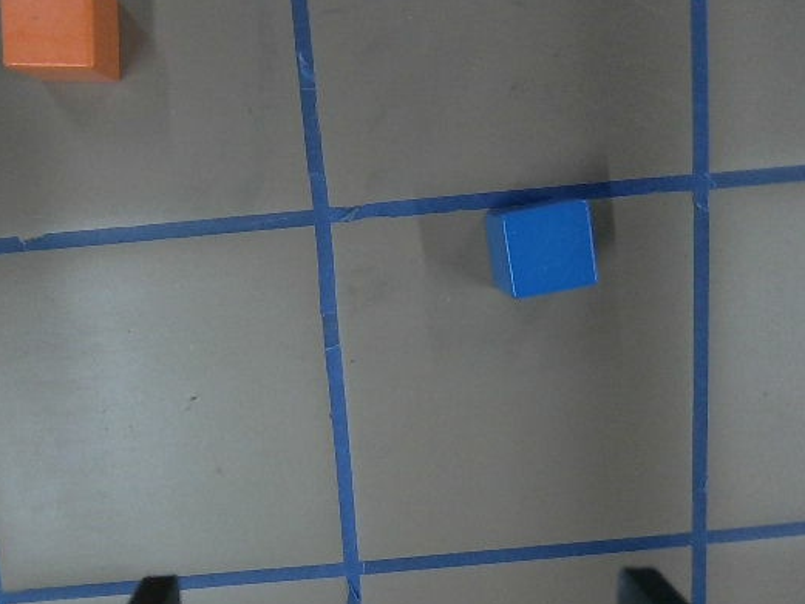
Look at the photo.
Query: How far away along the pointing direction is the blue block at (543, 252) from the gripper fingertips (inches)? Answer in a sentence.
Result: In the gripper's forward direction, the gap from the tips to the blue block at (543, 252) measures 10.0 inches.
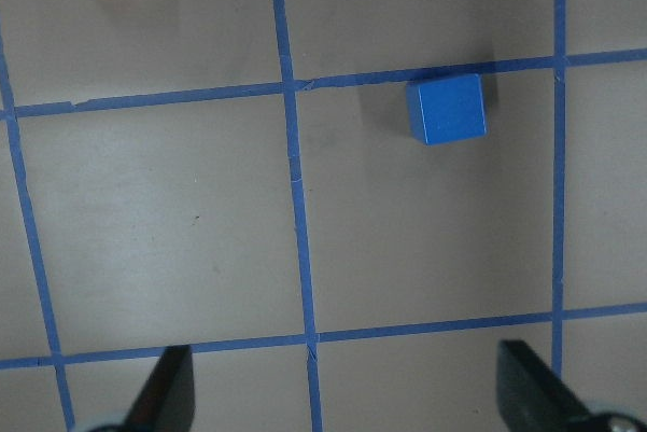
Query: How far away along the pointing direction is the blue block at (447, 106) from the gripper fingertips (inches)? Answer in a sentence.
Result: In the gripper's forward direction, the gap from the tips to the blue block at (447, 106) measures 9.6 inches.
